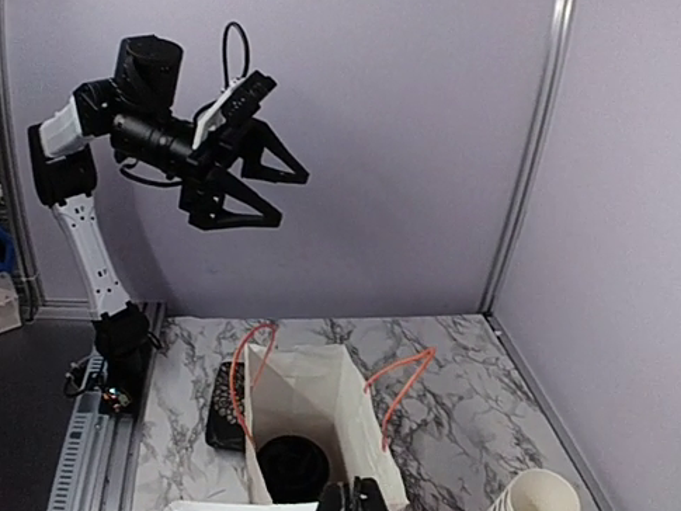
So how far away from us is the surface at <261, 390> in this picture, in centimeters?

The surface at <261, 390> lies at roughly 53.5cm from the camera.

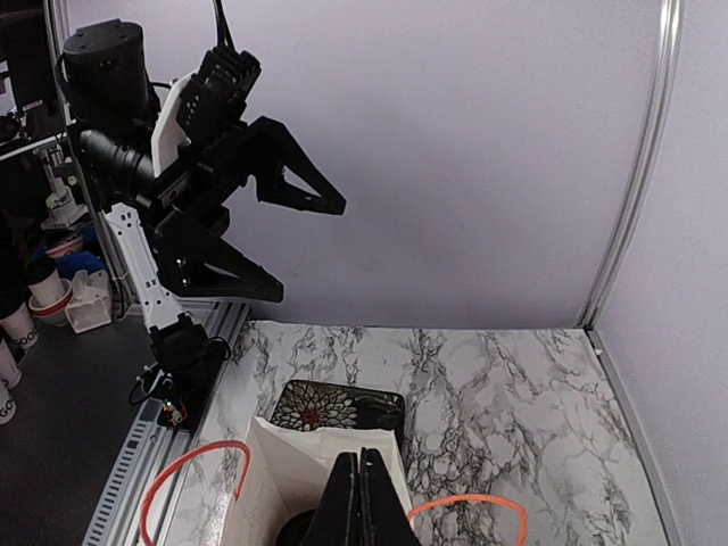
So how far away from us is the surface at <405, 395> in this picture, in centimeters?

The surface at <405, 395> lies at roughly 61.3cm from the camera.

